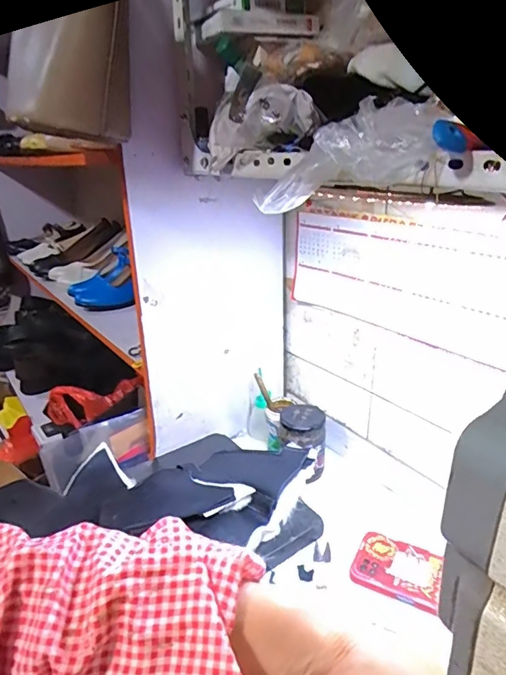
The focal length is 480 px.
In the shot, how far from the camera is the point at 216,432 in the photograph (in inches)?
31.27

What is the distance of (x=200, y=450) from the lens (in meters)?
0.76

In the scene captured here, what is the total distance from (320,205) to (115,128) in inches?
12.01

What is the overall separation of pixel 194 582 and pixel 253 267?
1.720ft

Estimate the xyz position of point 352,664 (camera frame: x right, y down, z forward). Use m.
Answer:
(0.049, 0.160, 0.234)

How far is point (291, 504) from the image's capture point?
608 millimetres

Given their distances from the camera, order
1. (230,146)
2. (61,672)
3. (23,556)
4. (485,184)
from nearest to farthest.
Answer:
(61,672) → (23,556) → (485,184) → (230,146)

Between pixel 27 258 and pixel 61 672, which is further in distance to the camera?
pixel 27 258

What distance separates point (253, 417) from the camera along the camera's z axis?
32.07 inches

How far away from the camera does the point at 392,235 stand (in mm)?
580

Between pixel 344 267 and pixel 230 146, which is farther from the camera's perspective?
pixel 344 267

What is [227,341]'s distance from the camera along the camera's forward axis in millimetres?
756

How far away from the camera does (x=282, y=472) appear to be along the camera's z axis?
2.052ft

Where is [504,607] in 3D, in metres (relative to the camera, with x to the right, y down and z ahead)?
(0.059, 0.064, 0.113)

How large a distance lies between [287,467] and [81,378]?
737mm

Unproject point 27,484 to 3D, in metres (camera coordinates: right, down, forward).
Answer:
(-0.319, 0.208, 0.675)

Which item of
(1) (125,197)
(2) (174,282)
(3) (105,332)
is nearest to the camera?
(1) (125,197)

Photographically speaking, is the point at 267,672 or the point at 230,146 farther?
the point at 230,146

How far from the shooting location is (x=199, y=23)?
53.8cm

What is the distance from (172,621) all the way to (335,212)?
536 mm

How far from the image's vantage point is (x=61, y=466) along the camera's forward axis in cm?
72.3

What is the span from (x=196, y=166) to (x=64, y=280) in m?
0.70

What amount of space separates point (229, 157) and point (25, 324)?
4.362 feet
